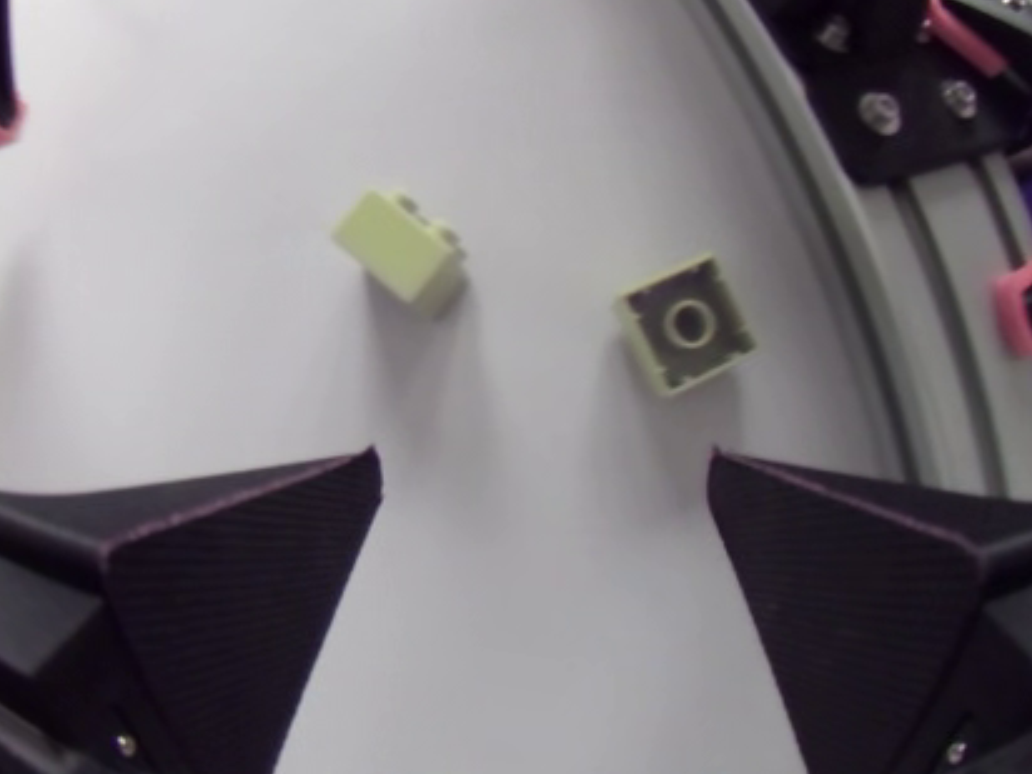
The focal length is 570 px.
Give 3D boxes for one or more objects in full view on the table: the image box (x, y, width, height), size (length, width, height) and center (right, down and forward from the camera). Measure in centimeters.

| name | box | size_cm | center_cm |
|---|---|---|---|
| light green toy block | [333, 193, 133, 125] | [3.4, 2.3, 3.2] | [-3.2, -3.8, 16.4] |

